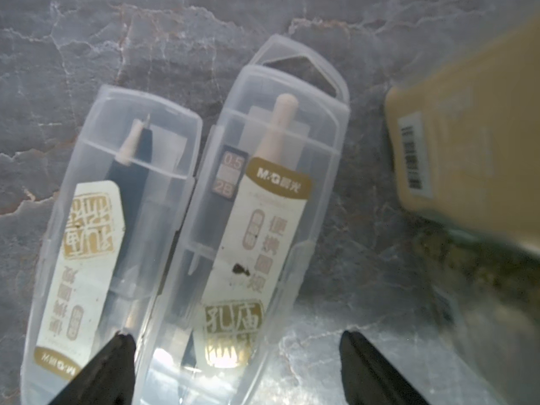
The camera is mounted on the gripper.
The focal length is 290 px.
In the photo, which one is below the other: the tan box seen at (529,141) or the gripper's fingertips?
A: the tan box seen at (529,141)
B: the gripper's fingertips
B
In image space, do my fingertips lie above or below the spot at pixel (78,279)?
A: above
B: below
B
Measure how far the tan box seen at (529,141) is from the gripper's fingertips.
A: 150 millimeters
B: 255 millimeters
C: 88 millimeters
C
